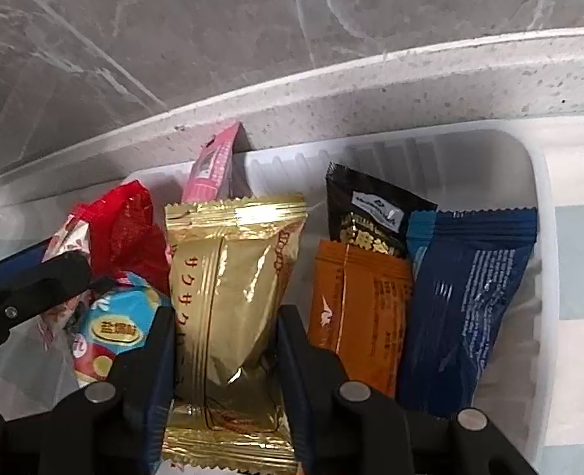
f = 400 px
Prompt: What's the camera's distance to the surface at (479, 270)?
(a) 5.4 inches
(b) 10.2 inches
Response: a

Prompt: Range to the surface at (222, 375)?
(a) 11.9 inches
(b) 2.4 inches
(c) 7.0 inches
(d) 4.1 inches
Response: d

Prompt: Camera-to-surface at (198, 234) range?
(a) 4.9 inches
(b) 10.6 inches
(c) 2.3 inches
Response: a

Prompt: Range to the surface at (330, 352)?
(a) 3.9 inches
(b) 8.5 inches
(c) 18.3 inches
(d) 39.5 inches
Response: a

Prompt: As seen in the photo, which lies farther from the camera: the surface at (425, 5) or the surface at (5, 60)?
(a) the surface at (5, 60)
(b) the surface at (425, 5)
Response: a

Prompt: Taking depth into account, what's the distance between the surface at (425, 5) and the surface at (198, 234)?
(a) 10.9 inches
(b) 5.1 inches
(c) 7.4 inches
(d) 3.5 inches
Response: b

Prompt: Along the viewing direction, how far away is the surface at (337, 284)?
(a) 2.8 inches
(b) 5.9 inches
Response: b

Prompt: distance from the surface at (330, 352) to the surface at (479, 270)?
(a) 1.8 inches
(b) 2.9 inches
(c) 4.6 inches
(d) 1.1 inches
Response: b

